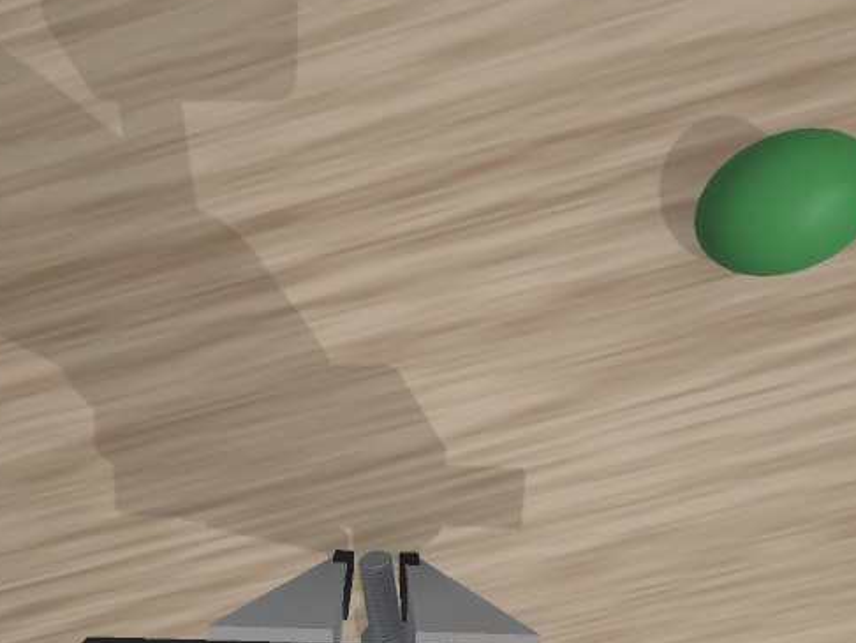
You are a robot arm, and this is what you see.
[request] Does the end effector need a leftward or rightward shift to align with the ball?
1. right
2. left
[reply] 1.
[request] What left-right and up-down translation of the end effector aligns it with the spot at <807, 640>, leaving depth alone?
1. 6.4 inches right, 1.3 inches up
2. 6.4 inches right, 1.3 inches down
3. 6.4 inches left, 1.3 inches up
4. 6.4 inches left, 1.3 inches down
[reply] 2.
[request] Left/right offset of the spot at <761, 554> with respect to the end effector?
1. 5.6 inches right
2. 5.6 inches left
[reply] 1.
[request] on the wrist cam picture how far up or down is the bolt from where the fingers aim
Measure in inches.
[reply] 0.4 inches down
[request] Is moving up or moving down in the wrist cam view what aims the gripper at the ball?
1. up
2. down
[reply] 1.
